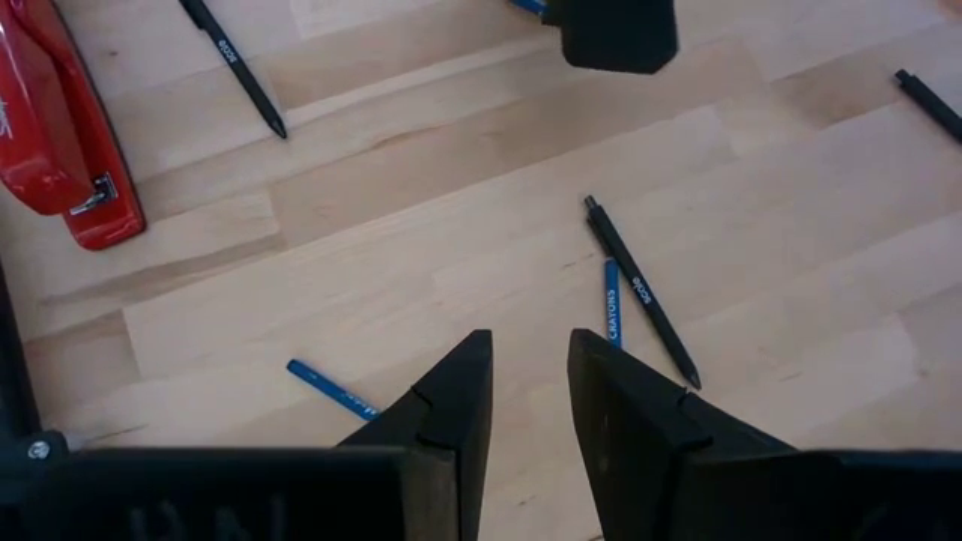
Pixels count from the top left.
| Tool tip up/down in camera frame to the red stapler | up |
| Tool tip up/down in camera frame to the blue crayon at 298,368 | down |
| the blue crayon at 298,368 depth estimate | 29.8 centimetres |
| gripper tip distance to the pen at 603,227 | 23.5 centimetres |
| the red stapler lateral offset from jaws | 24.1 centimetres to the left |
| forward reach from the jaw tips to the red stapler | 16.9 centimetres |
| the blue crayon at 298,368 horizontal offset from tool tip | 12.6 centimetres to the left |
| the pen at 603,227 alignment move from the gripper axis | 6.8 centimetres to the right / 2.7 centimetres down |
